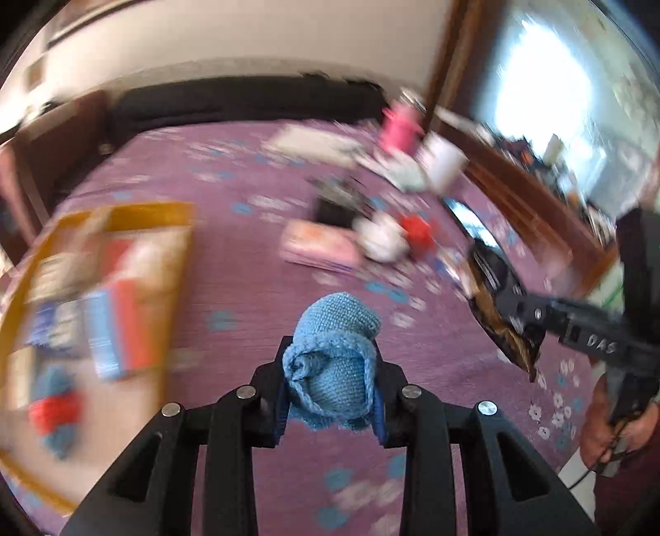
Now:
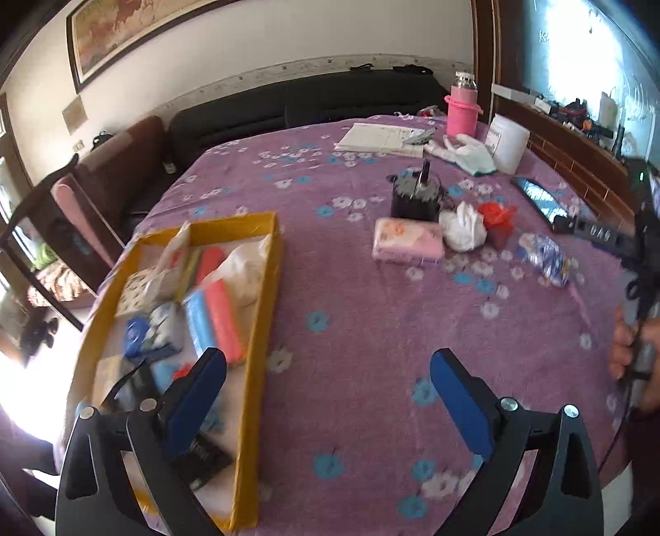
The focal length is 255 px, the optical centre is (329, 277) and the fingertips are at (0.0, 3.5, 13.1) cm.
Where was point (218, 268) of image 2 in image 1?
[130, 257]
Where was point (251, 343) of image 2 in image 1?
[152, 338]
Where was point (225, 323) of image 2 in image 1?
[126, 320]
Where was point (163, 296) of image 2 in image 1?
[77, 281]
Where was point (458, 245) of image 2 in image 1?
[373, 253]
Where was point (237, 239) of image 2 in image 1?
[151, 228]
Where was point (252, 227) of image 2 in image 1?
[168, 217]
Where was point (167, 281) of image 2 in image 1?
[81, 267]
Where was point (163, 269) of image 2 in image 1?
[77, 253]
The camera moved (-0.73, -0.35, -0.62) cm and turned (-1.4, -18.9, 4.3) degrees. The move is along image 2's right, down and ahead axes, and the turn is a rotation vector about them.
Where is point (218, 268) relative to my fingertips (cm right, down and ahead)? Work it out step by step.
Same point in image 1: (130, 257)
Lens distortion: too large to triangulate
Depth ~ 25.7 cm
Right of the camera ~ -11.9 cm
Down from the camera ~ -1.0 cm
Offset = (right, down, depth) - fingertips = (-11.9, -1.0, 25.7) - (0.0, 3.5, 13.1) = (-11.9, -4.5, 12.6) cm
If I closed now, would that point be between the fingertips? no
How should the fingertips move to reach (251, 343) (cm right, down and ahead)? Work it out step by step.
Same point in image 1: (152, 338)
Lens distortion: too large to triangulate
Depth ~ 17.3 cm
Right of the camera ~ -5.6 cm
Down from the camera ~ 4.7 cm
Offset = (right, down, depth) - fingertips = (-5.6, 4.7, 17.3) - (0.0, 3.5, 13.1) = (-5.6, 1.2, 4.2) cm
If I closed now, would that point be between the fingertips? no
